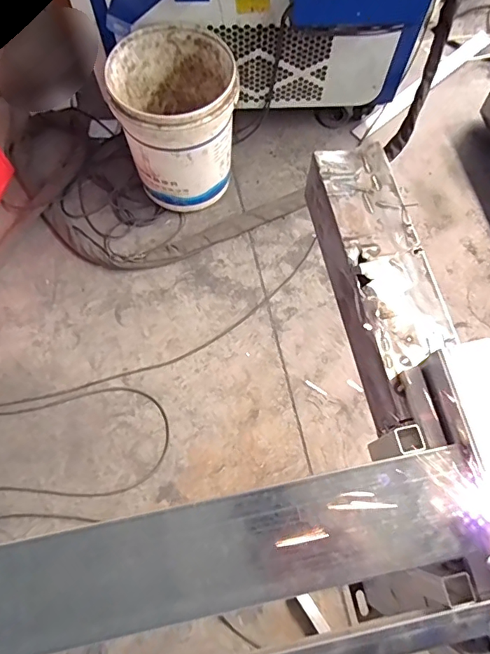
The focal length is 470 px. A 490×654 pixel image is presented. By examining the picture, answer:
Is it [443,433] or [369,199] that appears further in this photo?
[369,199]

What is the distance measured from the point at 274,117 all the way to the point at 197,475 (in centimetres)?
110.4

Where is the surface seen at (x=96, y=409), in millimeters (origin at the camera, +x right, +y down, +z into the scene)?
(-381, 212, 1208)

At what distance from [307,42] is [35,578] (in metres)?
1.25

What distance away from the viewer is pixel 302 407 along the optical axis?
1.19 meters

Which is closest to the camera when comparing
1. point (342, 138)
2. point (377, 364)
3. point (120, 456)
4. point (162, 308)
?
point (377, 364)

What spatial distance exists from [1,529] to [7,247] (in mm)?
772

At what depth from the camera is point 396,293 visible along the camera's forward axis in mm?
456

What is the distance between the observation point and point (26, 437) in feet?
3.91

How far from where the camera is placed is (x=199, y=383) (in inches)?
48.32

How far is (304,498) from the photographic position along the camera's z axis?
14.27 inches

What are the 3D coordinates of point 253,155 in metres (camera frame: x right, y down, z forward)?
(0.025, -0.532, 1.454)

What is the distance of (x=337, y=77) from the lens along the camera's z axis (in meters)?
1.30

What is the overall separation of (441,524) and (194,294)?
1022 millimetres

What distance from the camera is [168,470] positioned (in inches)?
45.23

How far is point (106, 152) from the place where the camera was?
4.636 feet

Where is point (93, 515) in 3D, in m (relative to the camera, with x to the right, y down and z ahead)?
(-0.361, 0.448, 1.119)

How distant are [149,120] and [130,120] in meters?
0.05

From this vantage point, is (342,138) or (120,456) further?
(342,138)

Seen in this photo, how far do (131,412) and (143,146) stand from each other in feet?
2.18

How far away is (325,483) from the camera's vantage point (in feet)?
1.20

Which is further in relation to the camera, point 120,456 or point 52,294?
point 52,294

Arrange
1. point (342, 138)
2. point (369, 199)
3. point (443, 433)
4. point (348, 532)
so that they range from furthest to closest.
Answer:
point (342, 138)
point (369, 199)
point (443, 433)
point (348, 532)
